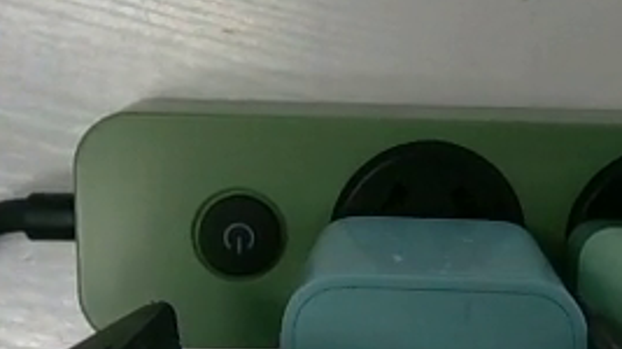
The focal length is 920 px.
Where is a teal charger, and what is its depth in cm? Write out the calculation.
Location: (432, 326)
Edge pixels: (280, 335), (585, 345)
Size in pixels = sqrt((585 - 280)^2 + (345 - 335)^2) = 305 px
Real size: about 4.1 cm
Depth = focal length * real size / size in pixels = 920 * 4.1 / 305 = 12.4 cm
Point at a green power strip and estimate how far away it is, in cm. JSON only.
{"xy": [543, 157], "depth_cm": 16.6}
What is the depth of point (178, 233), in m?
0.17
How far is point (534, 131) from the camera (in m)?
0.17
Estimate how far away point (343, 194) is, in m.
0.17
